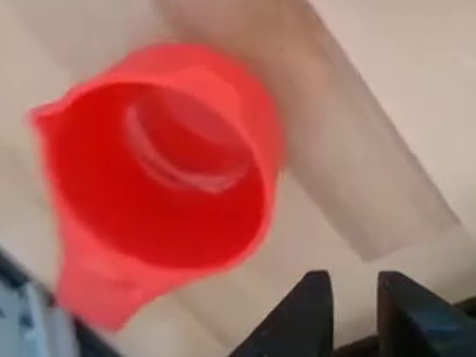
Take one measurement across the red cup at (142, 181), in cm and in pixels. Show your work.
Real span ≈ 8.1 cm
Edge pixels: (60, 225), (275, 110)
Span in the image = √((275 − 60)² + (225 − 110)²) = 244 px
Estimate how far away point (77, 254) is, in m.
0.203
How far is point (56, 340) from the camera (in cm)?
28.3
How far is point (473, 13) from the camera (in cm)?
17.8
